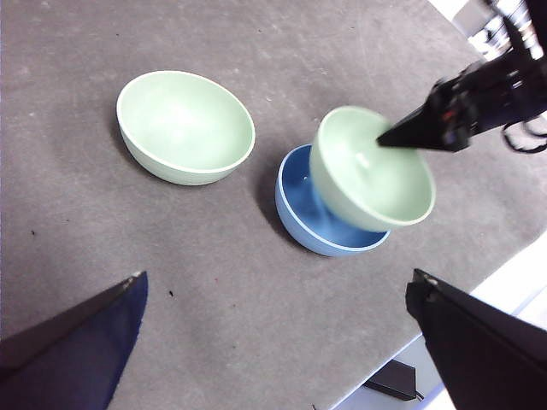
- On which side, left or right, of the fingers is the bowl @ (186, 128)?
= left
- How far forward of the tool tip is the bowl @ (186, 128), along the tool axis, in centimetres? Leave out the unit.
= 33.4
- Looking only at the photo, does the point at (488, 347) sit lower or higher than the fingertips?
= lower
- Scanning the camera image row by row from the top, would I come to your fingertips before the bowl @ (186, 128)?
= no
